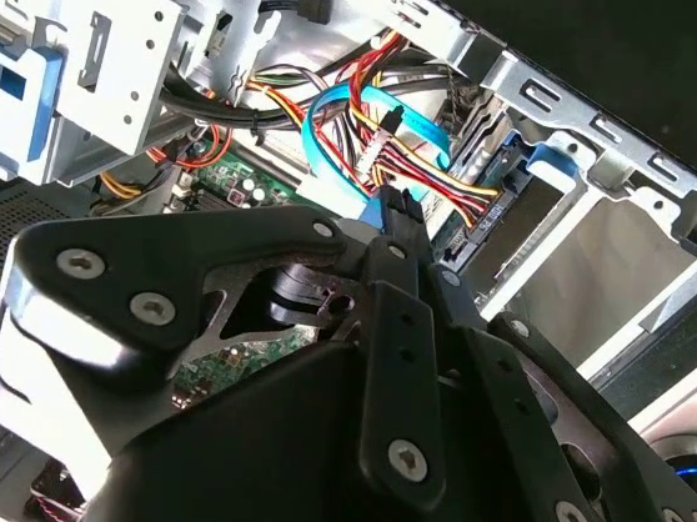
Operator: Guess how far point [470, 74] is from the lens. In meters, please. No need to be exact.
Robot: 0.15 m
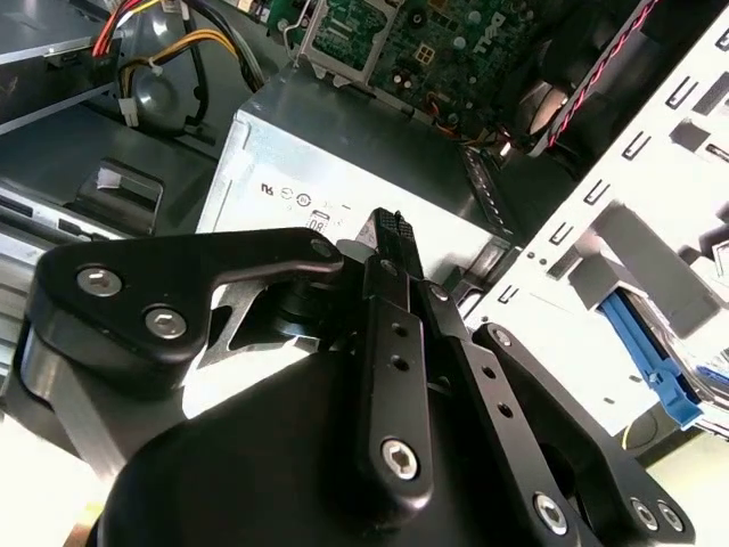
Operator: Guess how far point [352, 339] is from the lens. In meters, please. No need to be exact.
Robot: 0.10 m
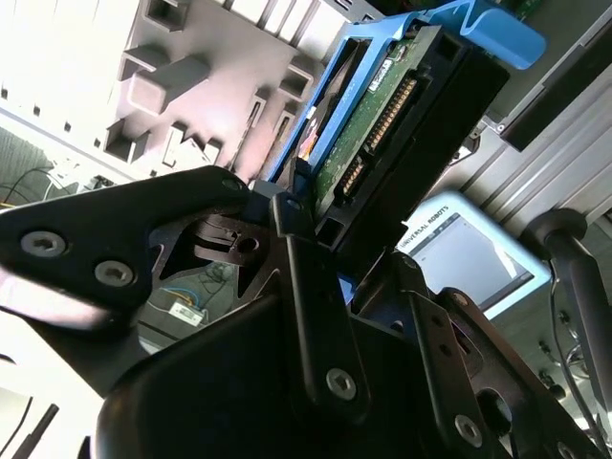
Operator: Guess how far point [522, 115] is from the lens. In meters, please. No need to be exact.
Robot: 0.28 m
